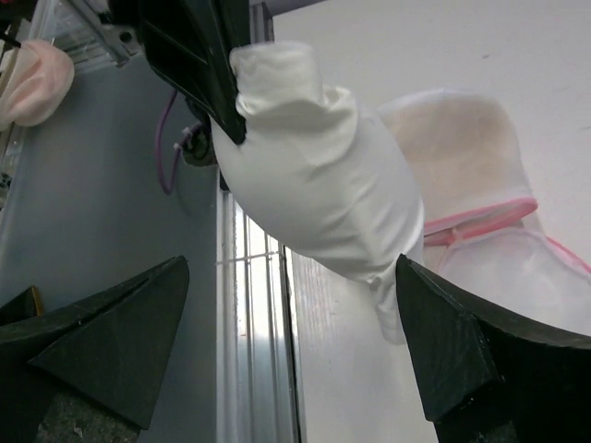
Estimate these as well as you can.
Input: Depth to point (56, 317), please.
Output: Around 0.084 m.
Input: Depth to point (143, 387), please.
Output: Around 0.108 m.
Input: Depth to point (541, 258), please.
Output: Around 0.391 m.
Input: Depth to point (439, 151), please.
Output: Around 0.374 m.
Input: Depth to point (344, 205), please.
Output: Around 0.164 m.
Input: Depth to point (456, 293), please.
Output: Around 0.100 m.
